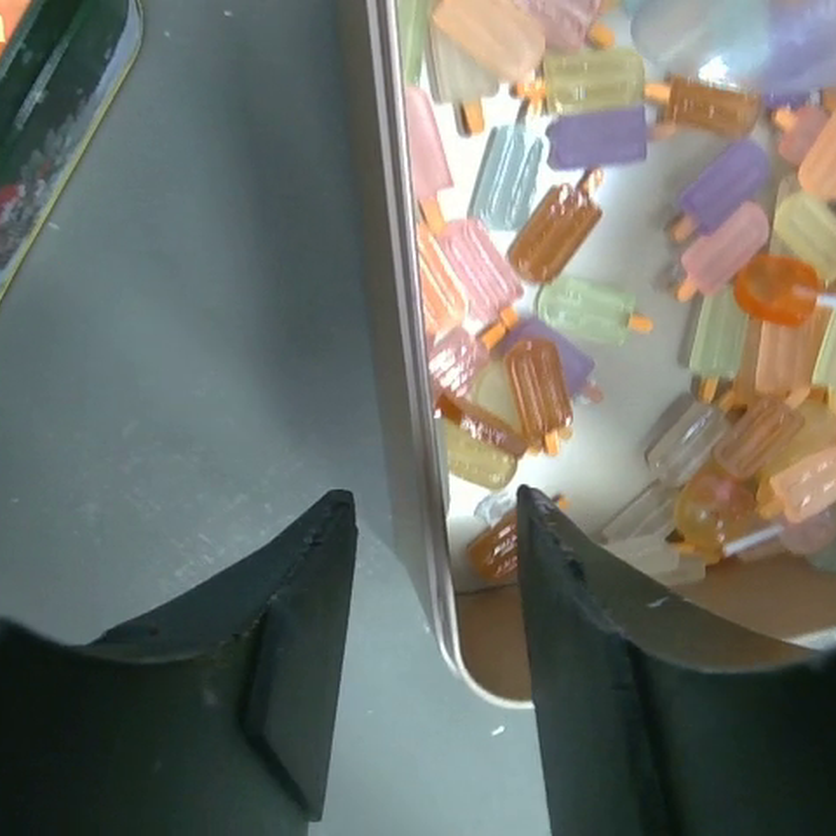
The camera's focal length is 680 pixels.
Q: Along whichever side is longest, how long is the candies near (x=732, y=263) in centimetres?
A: At its longest, the candies near (x=732, y=263) measures roughly 3 cm.
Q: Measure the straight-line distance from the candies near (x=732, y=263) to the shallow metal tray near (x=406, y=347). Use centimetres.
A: Taking depth into account, the candies near (x=732, y=263) and the shallow metal tray near (x=406, y=347) are 12 cm apart.
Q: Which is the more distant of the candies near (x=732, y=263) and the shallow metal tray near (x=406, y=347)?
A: Checking the candies near (x=732, y=263) against the shallow metal tray near (x=406, y=347), the farther from the camera turns out to be the candies.
